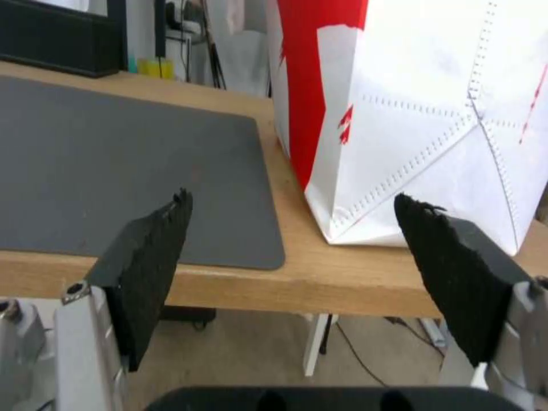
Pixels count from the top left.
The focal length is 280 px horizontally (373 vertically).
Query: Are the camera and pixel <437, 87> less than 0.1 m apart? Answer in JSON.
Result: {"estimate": false}
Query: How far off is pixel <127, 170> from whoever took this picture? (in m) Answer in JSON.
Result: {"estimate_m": 0.288}
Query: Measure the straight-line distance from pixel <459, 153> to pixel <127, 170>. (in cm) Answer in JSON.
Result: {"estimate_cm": 30.9}
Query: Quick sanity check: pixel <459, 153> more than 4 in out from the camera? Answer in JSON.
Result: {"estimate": true}
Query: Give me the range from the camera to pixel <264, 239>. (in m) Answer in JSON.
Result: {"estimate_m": 0.229}
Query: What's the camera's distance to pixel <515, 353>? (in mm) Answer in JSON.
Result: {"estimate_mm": 77}
